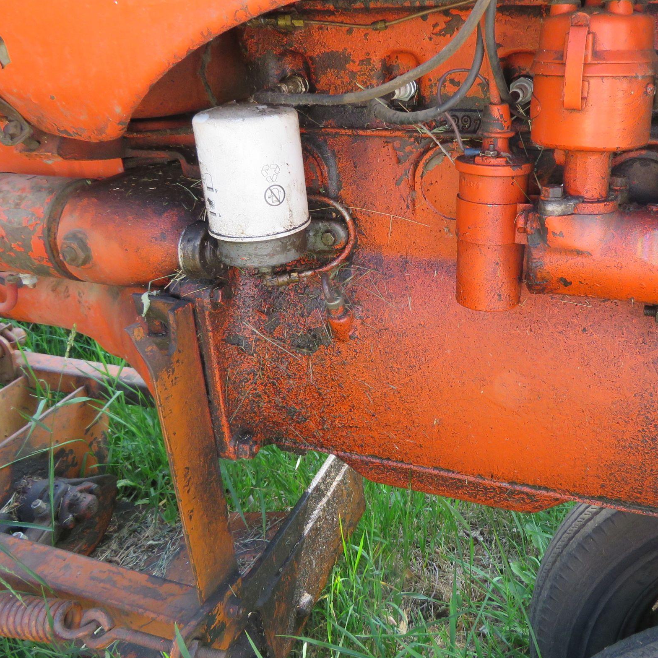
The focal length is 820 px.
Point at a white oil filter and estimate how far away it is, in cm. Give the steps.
Pixel: (253, 183)
Edges: (238, 103), (269, 265)
Size in the image = √((269 - 238)² + (265 - 103)²) = 165 px
Physical size ≈ 14.4 cm
Distance from the camera = focal length × physical size / size in the image = 820 × 14.4 / 165 = 71.6 cm
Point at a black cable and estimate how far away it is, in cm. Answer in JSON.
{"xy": [400, 78], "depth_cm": 66.1}
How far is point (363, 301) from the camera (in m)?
0.844
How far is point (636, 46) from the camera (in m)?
0.600
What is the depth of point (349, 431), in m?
0.889
